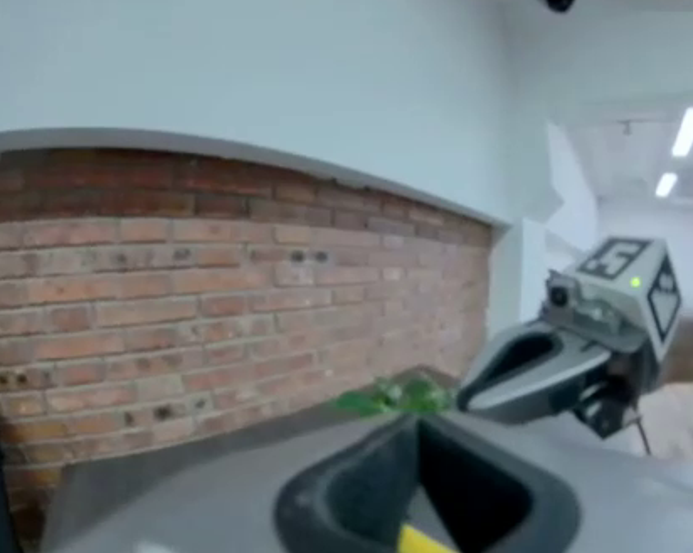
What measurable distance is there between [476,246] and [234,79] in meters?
1.170

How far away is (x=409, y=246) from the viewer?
910 millimetres

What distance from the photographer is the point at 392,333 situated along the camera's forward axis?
0.886 m

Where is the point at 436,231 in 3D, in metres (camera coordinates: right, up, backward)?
(0.362, 0.192, -0.985)

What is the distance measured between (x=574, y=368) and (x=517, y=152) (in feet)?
4.655

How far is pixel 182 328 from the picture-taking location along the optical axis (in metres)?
0.553

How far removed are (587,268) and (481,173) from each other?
3.179 ft

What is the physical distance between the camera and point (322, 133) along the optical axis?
558 millimetres

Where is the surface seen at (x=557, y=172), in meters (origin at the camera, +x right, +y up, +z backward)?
(1.087, 0.591, -0.998)

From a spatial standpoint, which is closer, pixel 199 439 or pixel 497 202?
pixel 199 439

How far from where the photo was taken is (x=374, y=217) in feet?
2.683

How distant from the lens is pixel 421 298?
959 millimetres

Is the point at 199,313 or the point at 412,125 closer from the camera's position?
the point at 199,313

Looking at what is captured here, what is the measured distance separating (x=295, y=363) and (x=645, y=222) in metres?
6.394

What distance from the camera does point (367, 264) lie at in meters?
0.817

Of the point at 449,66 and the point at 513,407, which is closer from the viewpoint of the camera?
the point at 513,407

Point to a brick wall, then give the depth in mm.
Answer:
(179, 293), 549 mm

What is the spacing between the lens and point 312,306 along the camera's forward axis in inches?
28.39
